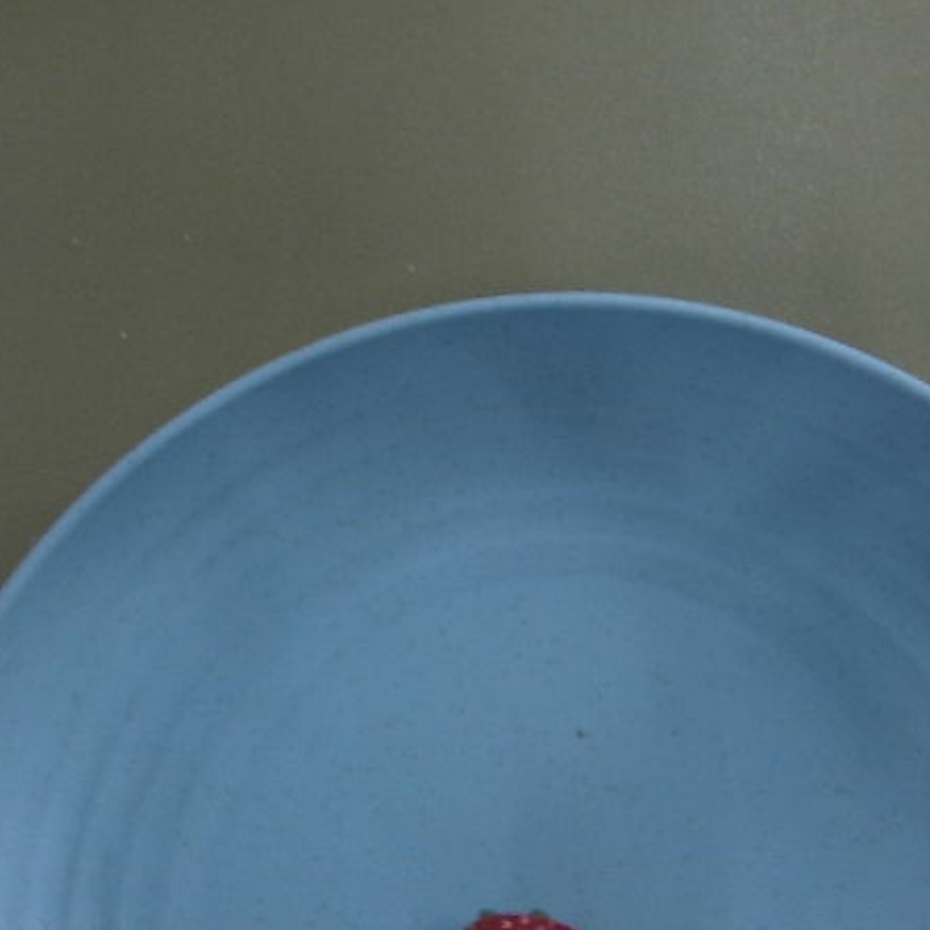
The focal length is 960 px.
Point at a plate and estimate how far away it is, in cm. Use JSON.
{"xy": [637, 616], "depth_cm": 18.5}
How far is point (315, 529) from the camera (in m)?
0.182
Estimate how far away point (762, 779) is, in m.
0.179
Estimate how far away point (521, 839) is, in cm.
18.0
